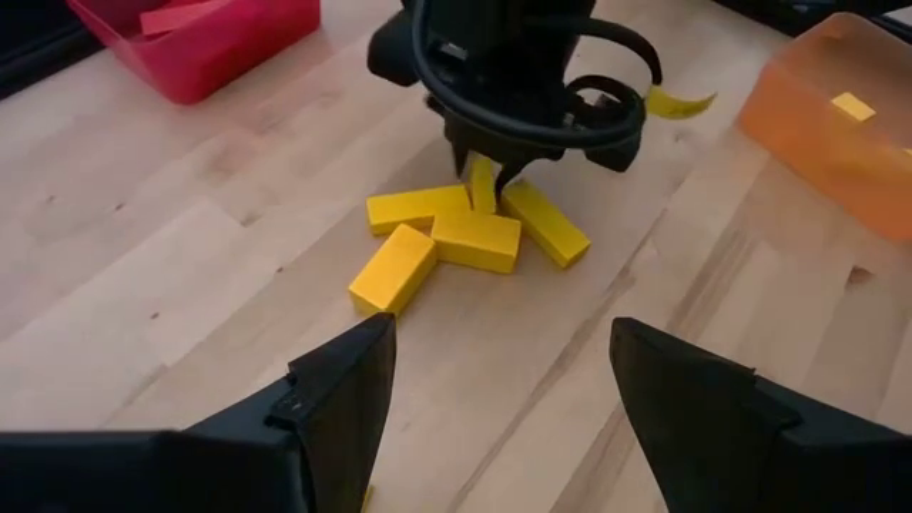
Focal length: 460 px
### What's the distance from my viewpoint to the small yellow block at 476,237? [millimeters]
316 millimeters.

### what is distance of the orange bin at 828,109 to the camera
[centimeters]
35.4 centimeters.

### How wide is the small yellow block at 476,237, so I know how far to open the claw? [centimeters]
3.7 centimeters.

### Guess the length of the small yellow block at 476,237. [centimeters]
6.0 centimeters.

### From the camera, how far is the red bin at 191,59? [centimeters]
37.0 centimeters.

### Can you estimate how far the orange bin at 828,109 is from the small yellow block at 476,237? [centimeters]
29.6 centimeters.

